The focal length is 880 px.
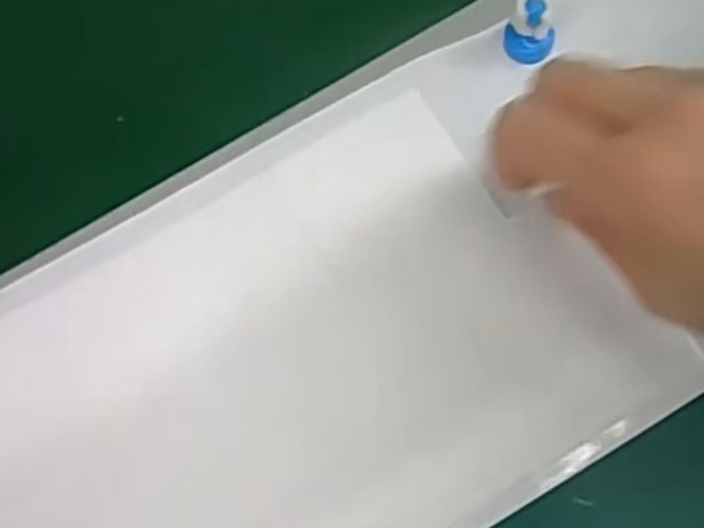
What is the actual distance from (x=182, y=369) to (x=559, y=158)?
0.472ft

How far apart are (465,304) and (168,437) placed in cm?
10.5

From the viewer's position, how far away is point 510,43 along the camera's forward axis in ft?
1.06

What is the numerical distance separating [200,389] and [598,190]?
0.15 m

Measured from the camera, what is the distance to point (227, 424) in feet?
0.95

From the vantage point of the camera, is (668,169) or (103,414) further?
(103,414)

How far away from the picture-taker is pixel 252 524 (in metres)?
0.28

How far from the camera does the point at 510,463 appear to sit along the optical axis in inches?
11.04

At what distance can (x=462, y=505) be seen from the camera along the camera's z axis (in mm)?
280

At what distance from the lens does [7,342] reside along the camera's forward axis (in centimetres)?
30.8

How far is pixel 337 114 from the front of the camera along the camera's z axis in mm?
314

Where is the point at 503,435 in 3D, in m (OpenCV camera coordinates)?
(0.049, 0.054, 0.282)

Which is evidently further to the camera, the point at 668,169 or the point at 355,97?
the point at 355,97

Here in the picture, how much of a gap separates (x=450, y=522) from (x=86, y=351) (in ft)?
0.44

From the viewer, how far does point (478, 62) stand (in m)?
0.32

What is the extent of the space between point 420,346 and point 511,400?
3.4 cm

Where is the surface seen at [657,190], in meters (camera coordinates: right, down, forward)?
(0.076, -0.018, 0.217)

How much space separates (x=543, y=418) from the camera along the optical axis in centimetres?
28.1

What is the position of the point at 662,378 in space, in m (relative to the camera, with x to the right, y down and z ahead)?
(0.098, 0.036, 0.279)

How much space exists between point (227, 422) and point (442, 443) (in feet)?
0.23
